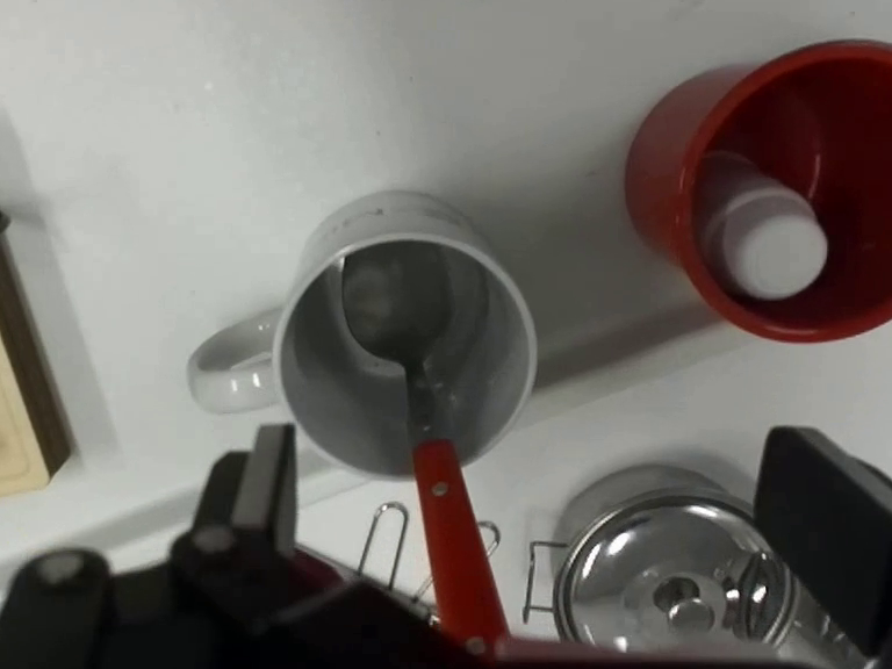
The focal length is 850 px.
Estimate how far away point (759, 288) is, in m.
0.274
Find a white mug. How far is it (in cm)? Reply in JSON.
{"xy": [232, 373], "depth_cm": 27.5}
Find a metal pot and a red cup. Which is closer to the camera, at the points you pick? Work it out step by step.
Metal pot: pixel (676, 587), depth ≈ 34.1 cm
Red cup: pixel (849, 193), depth ≈ 31.0 cm
Compare the depths: 31.0 < 34.1
Answer: red cup
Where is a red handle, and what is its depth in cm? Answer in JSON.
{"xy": [453, 541], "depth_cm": 22.8}
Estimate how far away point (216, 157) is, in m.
0.340
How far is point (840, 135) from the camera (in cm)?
30.9
